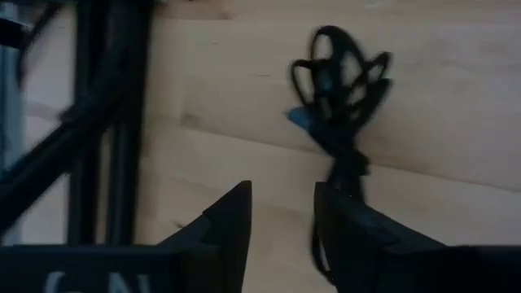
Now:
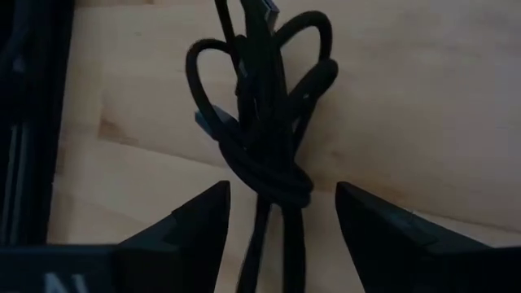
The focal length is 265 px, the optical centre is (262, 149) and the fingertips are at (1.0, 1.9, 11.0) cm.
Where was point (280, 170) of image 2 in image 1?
[350, 152]
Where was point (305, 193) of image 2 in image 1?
[363, 166]
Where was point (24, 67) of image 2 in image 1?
[122, 73]
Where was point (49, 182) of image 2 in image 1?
[138, 162]
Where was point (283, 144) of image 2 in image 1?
[353, 134]
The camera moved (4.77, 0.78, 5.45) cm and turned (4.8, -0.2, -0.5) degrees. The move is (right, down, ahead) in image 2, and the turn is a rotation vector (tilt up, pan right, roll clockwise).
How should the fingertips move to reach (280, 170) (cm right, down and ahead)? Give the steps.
Match in image 1: (350, 152)
Lens distortion: small
With the camera's turn undone = (350, 152) rotated by (-4.8, 0.2, 0.5) degrees = (351, 175)
Parallax in x = 351 - 280 = 71 px
Pixels from centre = 351 - 262 = 89 px
Depth = (focal length · move right - pixels from centre · move ahead) / parallax = (265 · 4.77 - 89 · 5.45) / 71 = (1264.05 - 485.05) / 71 = 779 / 71 = 11.0 cm
Right of the camera = (x - centre x) · depth / focal length = (280 - 262) · 11.0 / 265 = 0.7 cm
Down from the camera = (y - centre y) · depth / focal length = (170 - 149) · 11.0 / 265 = 0.9 cm
From the fingertips = (right, down, depth) - fingertips = (0.7, 0.9, 11.0) - (1.0, 1.9, 11.0) = (-0.3, -1.0, 0.0) cm
Is that point where the fingertips would close? yes
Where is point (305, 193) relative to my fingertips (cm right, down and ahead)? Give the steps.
Match in image 1: (363, 166)
Lens distortion: small
With the camera's turn undone = (363, 166) rotated by (-4.8, 0.2, 0.5) degrees = (365, 189)
Parallax in x = 365 - 305 = 60 px
Pixels from centre = 365 - 262 = 103 px
Depth = (focal length · move right - pixels from centre · move ahead) / parallax = (265 · 4.77 - 103 · 5.45) / 60 = (1264.05 - 561.35) / 60 = 702.7 / 60 = 11.7 cm
Right of the camera = (x - centre x) · depth / focal length = (305 - 262) · 11.7 / 265 = 1.9 cm
Down from the camera = (y - centre y) · depth / focal length = (193 - 149) · 11.7 / 265 = 1.9 cm
From the fingertips = (right, down, depth) - fingertips = (1.9, 1.9, 11.7) - (1.0, 1.9, 11.0) = (0.9, 0.0, 0.7) cm
Is that point where the fingertips would close? maybe
